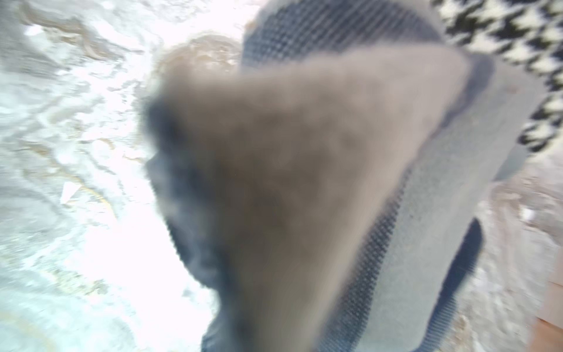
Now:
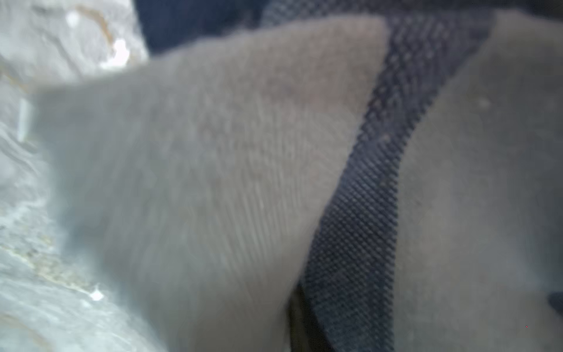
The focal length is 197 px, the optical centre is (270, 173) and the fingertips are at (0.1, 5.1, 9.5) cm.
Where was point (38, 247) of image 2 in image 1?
[60, 267]
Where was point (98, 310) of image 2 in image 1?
[95, 311]
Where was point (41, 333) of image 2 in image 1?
[51, 339]
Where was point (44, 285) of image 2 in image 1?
[60, 295]
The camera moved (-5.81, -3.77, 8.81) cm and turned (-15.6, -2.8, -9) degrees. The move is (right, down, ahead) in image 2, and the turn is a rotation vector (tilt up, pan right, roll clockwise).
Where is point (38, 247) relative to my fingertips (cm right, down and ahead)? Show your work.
In image 1: (60, 267)
Lens distortion: small
Without the rotation = (60, 267) rotated by (15.6, 2.8, 9) degrees = (85, 176)
Disparity in y = 176 - 247 = -71 px
Pixels from centre = 176 - 173 = 3 px
Depth = (focal length * move down - pixels from centre * move ahead) / disparity = (197 * (-3.77) - 3 * 8.81) / (-71) = (-742.69 - 26.43) / (-71) = -769.12 / (-71) = 10.8 cm
Right of the camera ≈ -12.8 cm
Down from the camera ≈ 3.8 cm
Offset = (right, down, depth) - fingertips = (-12.8, 3.8, 10.8) - (0.1, 5.1, 9.5) = (-12.9, -1.3, 1.3) cm
Between the fingers? no
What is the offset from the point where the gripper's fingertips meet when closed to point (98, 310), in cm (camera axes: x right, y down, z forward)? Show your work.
In image 1: (95, 311)
Lens distortion: small
Without the rotation = (95, 311) rotated by (15.6, 2.8, 9) degrees = (117, 216)
Disparity in y = 216 - 310 = -94 px
Pixels from centre = 216 - 173 = 43 px
Depth = (focal length * move down - pixels from centre * move ahead) / disparity = (197 * (-3.77) - 43 * 8.81) / (-94) = (-742.69 - 378.83) / (-94) = -1121.52 / (-94) = 11.9 cm
Right of the camera ≈ -10.4 cm
Down from the camera ≈ 7.7 cm
Offset = (right, down, depth) - fingertips = (-10.4, 7.7, 11.9) - (0.1, 5.1, 9.5) = (-10.5, 2.6, 2.4) cm
Between the fingers? no
